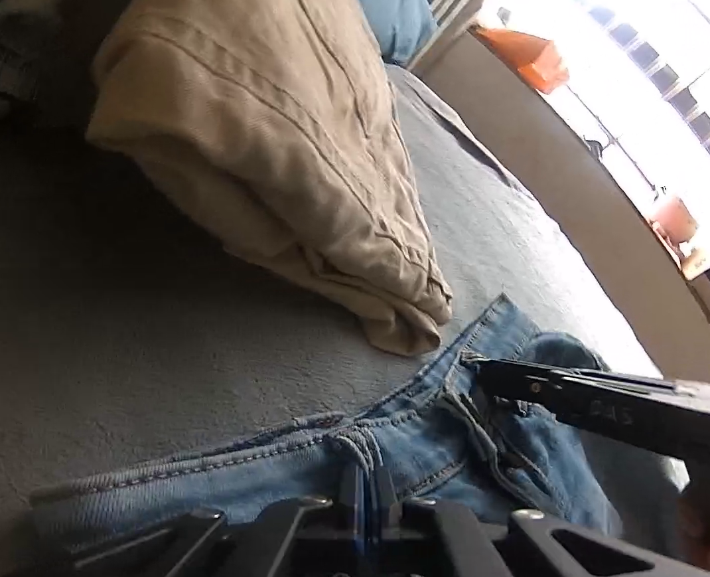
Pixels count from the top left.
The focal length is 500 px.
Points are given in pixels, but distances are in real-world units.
how far between the point at <154, 42> and the point at <471, 188>
Answer in a sentence. -> Between the point at <154, 42> and the point at <471, 188>, the distance is 19.0 inches.
From where this photo was taken, how far away is the point at <154, 42>? Answer in a sentence. -> The camera's distance to the point at <154, 42> comes out to 4.2 inches.
Tell me which of the point at <298, 301> and the point at <471, 188> is more distant from the lens. Answer in a sentence. -> Between the point at <298, 301> and the point at <471, 188>, the more distant from the lens is the point at <471, 188>.
For this image, determine the depth of the point at <204, 242>. Answer in a sentence. -> The camera sees the point at <204, 242> at a depth of 8.2 inches.
Is the point at <133, 3> or the point at <690, 408> the nearer one? Answer in a sentence. -> From the camera's viewpoint, the closer of the point at <133, 3> and the point at <690, 408> is the point at <133, 3>.
is the point at <113, 117> further away than 2 inches from cam -> Yes
Report the point-to-point distance between the point at <204, 242> and the point at <113, 117>. Answer in a sentence. -> A straight line from the point at <204, 242> to the point at <113, 117> would be 4.0 inches long.
